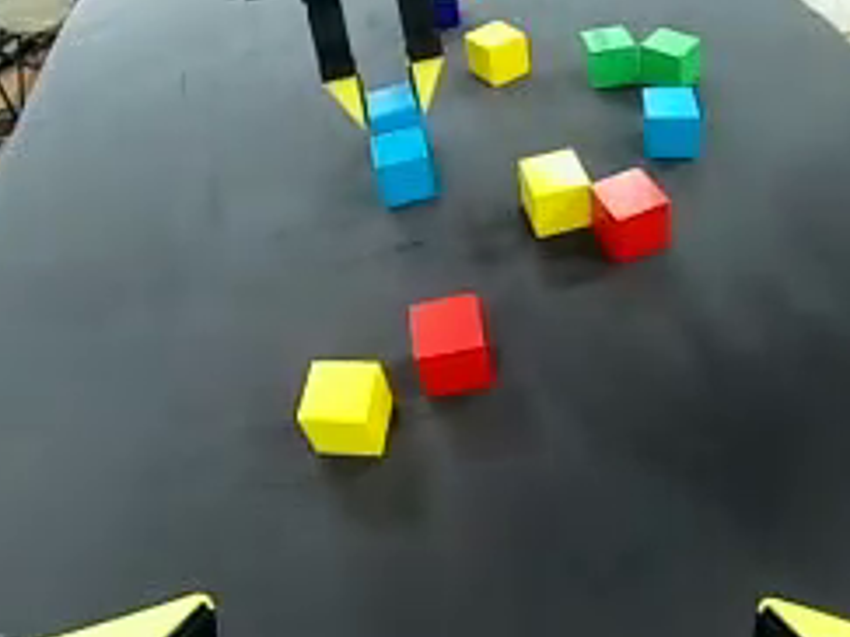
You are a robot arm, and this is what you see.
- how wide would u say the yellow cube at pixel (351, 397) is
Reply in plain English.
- The span of the yellow cube at pixel (351, 397) from edge to edge is 3.8 cm.
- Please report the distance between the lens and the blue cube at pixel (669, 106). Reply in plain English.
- From where the picture was taken, the blue cube at pixel (669, 106) is about 39.2 cm away.
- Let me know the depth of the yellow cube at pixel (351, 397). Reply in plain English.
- From the viewpoint of this photo, the yellow cube at pixel (351, 397) is 30.2 cm away.
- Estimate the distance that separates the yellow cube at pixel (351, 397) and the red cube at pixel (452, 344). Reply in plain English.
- Between the yellow cube at pixel (351, 397) and the red cube at pixel (452, 344), the distance is 4.8 cm.
